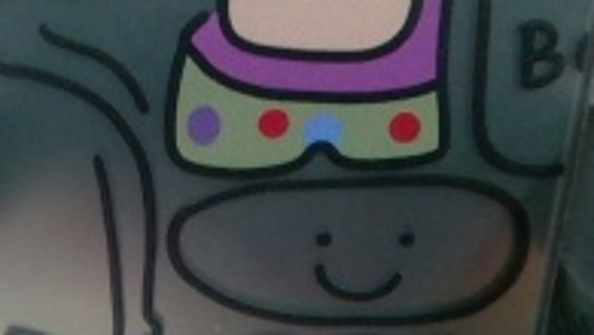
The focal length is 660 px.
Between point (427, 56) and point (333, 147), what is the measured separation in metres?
0.02

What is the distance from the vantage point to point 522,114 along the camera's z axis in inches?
3.09

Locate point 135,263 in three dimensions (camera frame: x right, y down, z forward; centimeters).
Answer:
(-2.0, 1.2, 7.9)

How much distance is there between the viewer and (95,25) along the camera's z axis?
0.07m

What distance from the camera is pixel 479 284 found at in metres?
0.09

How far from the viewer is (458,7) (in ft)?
0.24

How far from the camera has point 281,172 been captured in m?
0.08

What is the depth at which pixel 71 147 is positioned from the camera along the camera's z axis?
0.246 ft

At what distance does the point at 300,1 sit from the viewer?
0.08 meters

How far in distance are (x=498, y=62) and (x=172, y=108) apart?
0.120ft

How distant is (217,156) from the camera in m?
0.08

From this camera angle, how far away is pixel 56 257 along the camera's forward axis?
78mm

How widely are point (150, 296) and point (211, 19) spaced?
0.112 feet

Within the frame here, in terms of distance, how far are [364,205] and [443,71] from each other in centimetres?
2.2

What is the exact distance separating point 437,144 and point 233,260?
3.0 cm

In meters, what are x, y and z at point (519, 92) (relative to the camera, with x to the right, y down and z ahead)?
(0.025, -0.008, 0.078)

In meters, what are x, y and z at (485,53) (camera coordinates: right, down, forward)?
(0.021, -0.013, 0.075)

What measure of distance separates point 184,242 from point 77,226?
13mm
